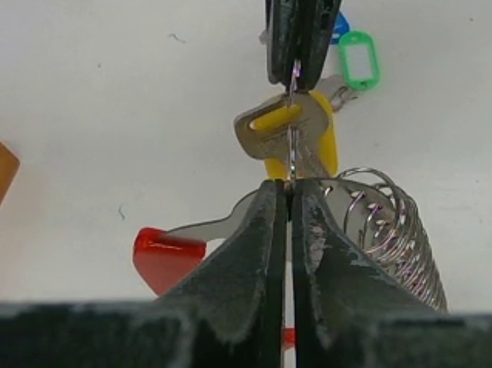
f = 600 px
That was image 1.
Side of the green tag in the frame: right.
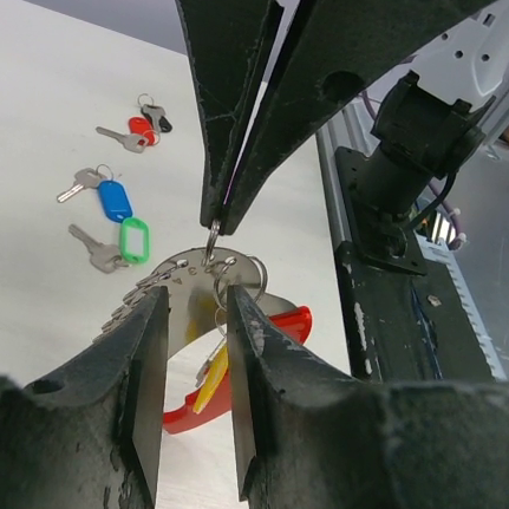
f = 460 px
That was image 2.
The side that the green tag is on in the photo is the left.
